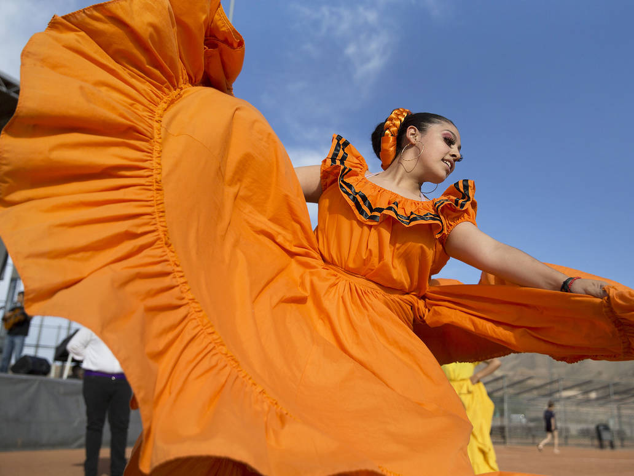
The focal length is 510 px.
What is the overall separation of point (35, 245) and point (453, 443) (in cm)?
132

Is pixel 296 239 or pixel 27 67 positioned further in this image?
pixel 296 239

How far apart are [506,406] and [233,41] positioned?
727 inches

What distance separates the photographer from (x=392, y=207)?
2257 mm

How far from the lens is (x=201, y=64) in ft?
6.31

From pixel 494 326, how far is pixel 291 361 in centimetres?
115

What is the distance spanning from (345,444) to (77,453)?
7367 millimetres

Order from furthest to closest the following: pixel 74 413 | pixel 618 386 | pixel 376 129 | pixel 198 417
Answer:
pixel 618 386 → pixel 74 413 → pixel 376 129 → pixel 198 417

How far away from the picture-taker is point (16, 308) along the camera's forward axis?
9069 mm

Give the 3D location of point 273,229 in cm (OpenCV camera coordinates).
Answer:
(-17, -3, 198)

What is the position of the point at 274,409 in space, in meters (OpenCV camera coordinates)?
(-0.12, 0.47, 1.40)

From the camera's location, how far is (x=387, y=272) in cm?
218

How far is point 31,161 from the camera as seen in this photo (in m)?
1.38

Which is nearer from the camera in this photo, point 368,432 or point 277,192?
point 368,432

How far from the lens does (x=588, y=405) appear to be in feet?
67.8

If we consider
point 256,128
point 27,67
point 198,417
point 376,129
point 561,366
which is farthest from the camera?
point 561,366

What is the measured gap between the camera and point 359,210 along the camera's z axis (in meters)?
2.26

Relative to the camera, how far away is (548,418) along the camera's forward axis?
1516cm

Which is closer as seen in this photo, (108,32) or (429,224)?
(108,32)

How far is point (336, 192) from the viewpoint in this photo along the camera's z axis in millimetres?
2433

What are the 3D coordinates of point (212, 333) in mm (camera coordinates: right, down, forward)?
(-293, 269, 1425)

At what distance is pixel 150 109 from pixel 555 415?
18.8m

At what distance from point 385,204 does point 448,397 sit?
893 millimetres
